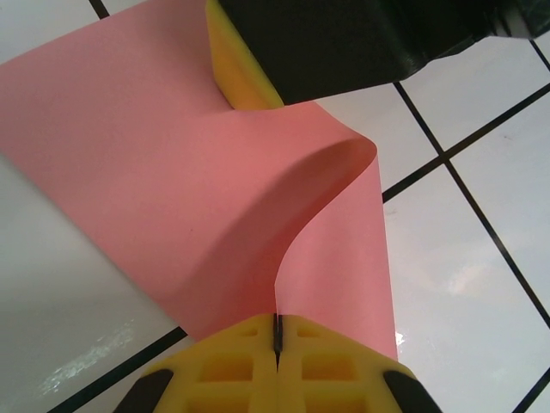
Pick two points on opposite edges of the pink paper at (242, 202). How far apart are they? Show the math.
Real size ≈ 16.1 cm
Edges: (66, 36), (394, 346)
Apparent size = √((394 − 66)² + (346 − 36)²) = 451 px
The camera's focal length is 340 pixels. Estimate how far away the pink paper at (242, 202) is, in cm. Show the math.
Distance = focal length × real size ÷ apparent size = 340 × 16.1 ÷ 451 = 12.1 cm
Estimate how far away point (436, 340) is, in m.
0.13
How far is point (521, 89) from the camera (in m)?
0.18
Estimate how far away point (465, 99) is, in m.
0.16
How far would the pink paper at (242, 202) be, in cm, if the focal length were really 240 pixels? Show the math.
Distance = focal length × real size ÷ apparent size = 240 × 16.1 ÷ 451 = 8.6 cm
